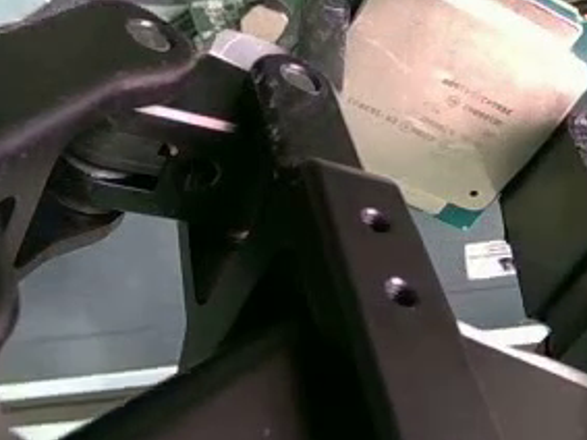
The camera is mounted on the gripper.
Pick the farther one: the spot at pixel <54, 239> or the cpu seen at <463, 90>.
The cpu seen at <463, 90> is the farther one.

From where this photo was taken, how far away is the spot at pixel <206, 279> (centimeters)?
About 11.0 centimeters.

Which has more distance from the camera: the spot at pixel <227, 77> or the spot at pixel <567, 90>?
the spot at pixel <567, 90>

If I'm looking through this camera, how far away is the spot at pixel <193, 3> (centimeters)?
About 33.5 centimeters.

